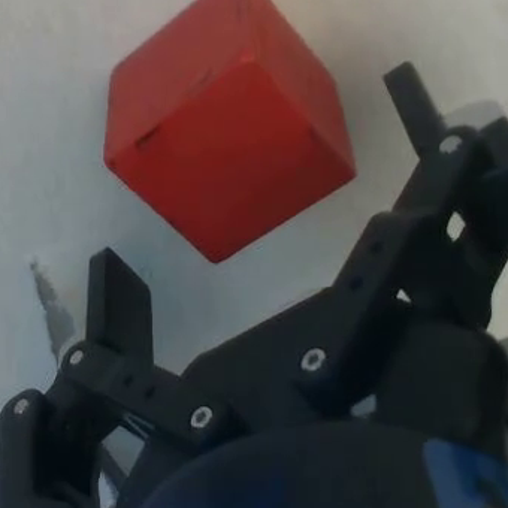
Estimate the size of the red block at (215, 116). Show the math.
Physical size ≈ 6.8 cm
Opposite edges: (151, 36), (294, 214)
Apparent size = √((294 − 151)² + (214 − 36)²) = 228 px
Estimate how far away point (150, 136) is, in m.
0.23
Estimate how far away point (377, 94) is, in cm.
27.9
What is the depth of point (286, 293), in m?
0.34
